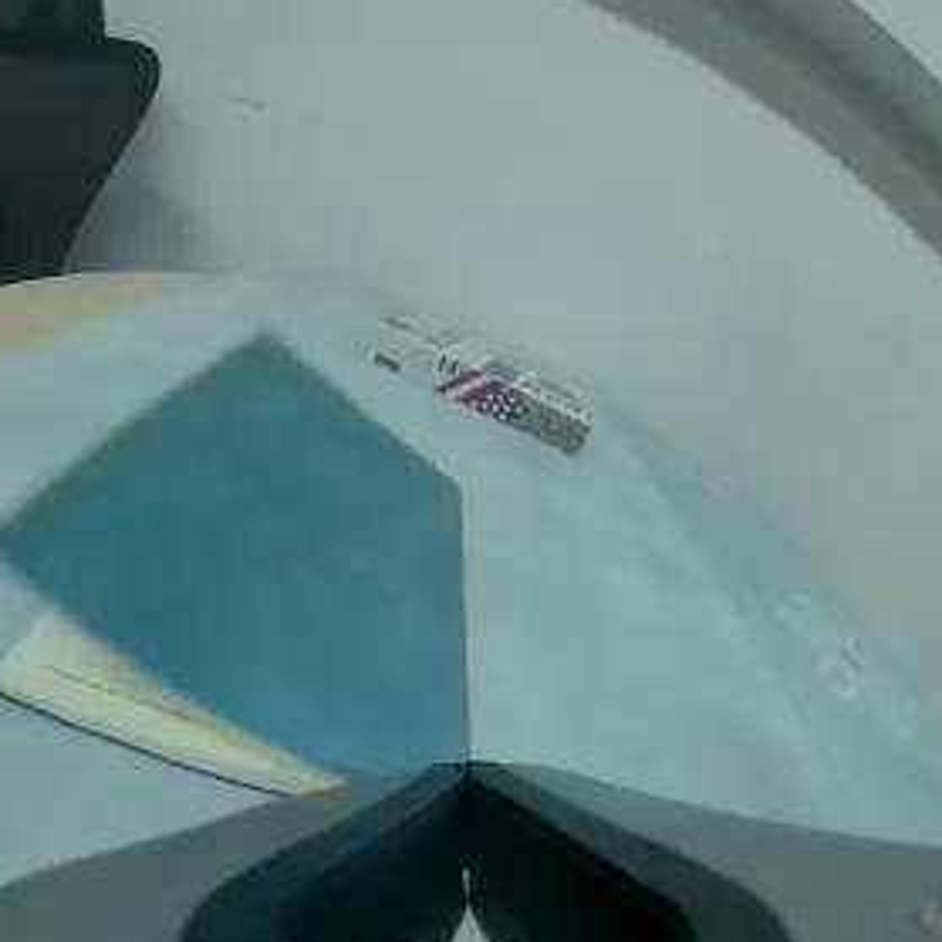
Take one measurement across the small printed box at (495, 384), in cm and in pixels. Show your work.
Actual size ~ 23.7 cm
Edge pixels: (375, 328), (589, 428)
Size in pixels = sqrt((589 - 375)**2 + (428 - 328)**2) = 236 px
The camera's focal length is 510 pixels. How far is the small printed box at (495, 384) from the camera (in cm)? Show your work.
Depth = focal length * actual size / size in pixels = 510 * 23.7 / 236 = 51.2 cm
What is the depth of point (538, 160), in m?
0.700
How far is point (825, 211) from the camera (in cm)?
68.1
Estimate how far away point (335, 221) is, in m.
0.766
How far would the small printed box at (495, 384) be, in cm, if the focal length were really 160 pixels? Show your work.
Depth = focal length * actual size / size in pixels = 160 * 23.7 / 236 = 16.1 cm
